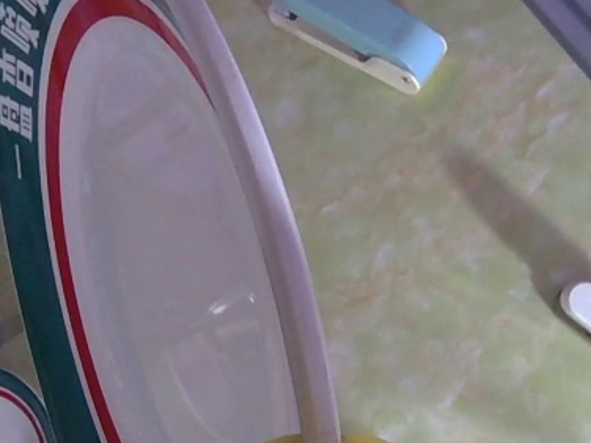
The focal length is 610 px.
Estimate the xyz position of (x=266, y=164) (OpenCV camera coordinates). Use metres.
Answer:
(-0.004, -0.007, 0.076)

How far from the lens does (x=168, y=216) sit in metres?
0.165

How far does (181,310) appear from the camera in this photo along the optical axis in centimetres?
17.4

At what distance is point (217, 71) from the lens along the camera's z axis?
7.7cm

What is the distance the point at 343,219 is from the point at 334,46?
0.454ft

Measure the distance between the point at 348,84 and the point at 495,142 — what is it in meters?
0.124

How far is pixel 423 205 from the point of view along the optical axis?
1.451ft

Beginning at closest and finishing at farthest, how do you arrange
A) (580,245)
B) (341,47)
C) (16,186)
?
(16,186)
(580,245)
(341,47)

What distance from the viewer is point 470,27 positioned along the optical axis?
0.468 meters

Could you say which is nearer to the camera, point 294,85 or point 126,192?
point 126,192

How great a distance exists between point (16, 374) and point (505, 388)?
0.365m

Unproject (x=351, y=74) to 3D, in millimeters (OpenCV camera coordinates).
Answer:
(45, -117, 486)

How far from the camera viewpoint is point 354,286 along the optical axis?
0.440 m

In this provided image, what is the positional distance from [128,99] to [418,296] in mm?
308

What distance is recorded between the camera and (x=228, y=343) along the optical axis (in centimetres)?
16.0

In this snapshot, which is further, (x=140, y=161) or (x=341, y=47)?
(x=341, y=47)

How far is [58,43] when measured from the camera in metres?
0.167
